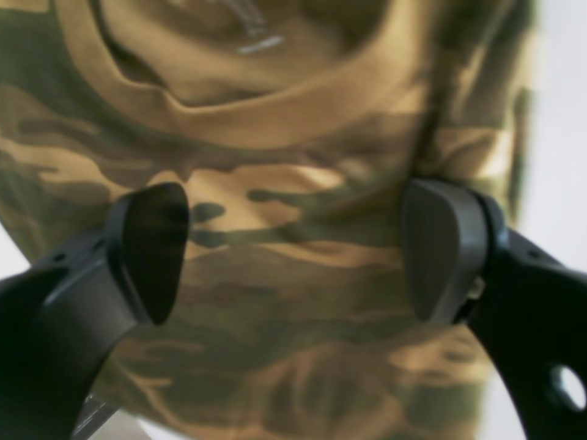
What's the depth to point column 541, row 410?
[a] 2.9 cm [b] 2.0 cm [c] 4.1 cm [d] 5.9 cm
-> [d]
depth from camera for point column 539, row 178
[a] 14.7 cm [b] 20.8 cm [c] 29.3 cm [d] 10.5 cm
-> [d]
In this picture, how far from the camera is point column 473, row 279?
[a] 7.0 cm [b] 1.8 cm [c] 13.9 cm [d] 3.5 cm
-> [a]
